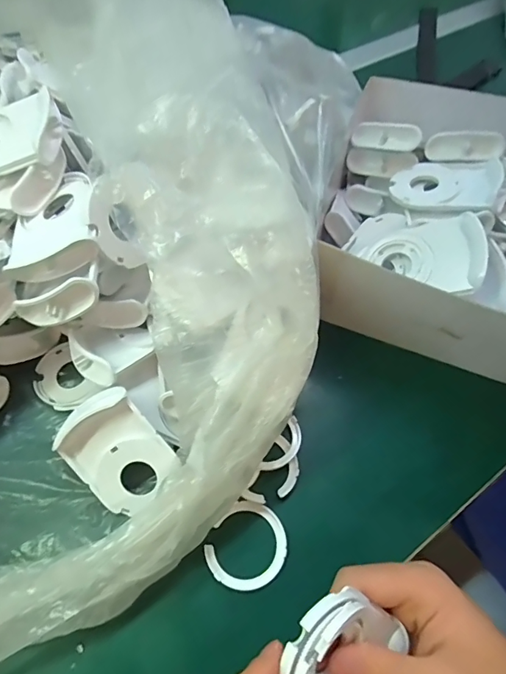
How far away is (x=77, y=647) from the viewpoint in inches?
9.94

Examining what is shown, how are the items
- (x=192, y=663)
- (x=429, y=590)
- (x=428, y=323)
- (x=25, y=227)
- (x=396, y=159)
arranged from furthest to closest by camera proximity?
(x=396, y=159) → (x=428, y=323) → (x=25, y=227) → (x=192, y=663) → (x=429, y=590)

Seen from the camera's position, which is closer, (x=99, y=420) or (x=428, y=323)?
(x=99, y=420)

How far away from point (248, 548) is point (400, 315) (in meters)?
0.192

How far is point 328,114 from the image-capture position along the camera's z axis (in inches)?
13.82

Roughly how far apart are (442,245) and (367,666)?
0.251 metres

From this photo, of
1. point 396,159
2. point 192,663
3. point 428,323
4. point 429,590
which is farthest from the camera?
point 396,159

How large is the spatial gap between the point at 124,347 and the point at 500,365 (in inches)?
10.77

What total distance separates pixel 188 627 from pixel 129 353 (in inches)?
6.67

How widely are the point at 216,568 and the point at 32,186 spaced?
266 mm

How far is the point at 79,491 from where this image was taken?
0.973ft

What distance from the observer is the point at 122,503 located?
11.27 inches

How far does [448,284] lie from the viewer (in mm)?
302

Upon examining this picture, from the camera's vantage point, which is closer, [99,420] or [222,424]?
[222,424]

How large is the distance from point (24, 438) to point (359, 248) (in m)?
0.282

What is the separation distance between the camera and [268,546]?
11.16 inches

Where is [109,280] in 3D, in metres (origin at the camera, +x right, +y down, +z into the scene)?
(-0.098, -0.039, 0.305)

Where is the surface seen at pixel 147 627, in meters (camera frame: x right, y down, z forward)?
(-0.060, 0.167, 0.256)

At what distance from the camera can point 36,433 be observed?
317mm

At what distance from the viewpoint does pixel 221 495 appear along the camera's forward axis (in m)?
0.245

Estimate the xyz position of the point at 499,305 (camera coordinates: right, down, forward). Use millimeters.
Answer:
(171, -22, 308)

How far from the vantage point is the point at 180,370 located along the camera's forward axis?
0.848 feet

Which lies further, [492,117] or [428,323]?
[492,117]
